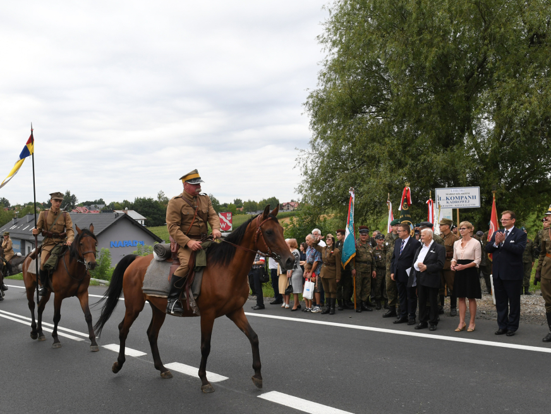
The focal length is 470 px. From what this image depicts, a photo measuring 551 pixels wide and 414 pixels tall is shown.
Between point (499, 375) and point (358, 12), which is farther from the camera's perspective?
point (358, 12)

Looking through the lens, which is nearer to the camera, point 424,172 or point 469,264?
point 469,264

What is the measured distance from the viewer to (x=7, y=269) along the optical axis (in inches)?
592

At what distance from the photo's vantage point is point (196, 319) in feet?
35.0

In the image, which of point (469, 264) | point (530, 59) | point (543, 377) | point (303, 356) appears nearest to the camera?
point (543, 377)

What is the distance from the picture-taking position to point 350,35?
21200 mm

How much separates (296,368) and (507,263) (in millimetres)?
4392

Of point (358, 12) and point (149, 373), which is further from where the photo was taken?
point (358, 12)

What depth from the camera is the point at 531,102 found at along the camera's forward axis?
17205 mm

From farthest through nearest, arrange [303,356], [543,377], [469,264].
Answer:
[469,264]
[303,356]
[543,377]

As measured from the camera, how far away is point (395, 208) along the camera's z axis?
1948 centimetres

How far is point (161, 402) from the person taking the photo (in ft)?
17.2

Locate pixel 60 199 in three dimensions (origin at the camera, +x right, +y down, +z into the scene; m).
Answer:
(-4.19, -0.14, 9.26)

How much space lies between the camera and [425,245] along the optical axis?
30.9 ft

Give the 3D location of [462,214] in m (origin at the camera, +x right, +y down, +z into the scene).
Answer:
(7.71, 0.33, 19.37)

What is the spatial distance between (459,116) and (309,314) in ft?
43.0

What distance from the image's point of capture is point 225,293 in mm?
5708

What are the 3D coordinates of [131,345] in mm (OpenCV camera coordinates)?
(-2441, 2347, 8070)

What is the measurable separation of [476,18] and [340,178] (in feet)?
28.0

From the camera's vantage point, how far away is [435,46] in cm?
1907

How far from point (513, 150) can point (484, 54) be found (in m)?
4.15

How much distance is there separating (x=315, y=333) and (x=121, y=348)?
12.1ft

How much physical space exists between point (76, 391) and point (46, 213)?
453 cm
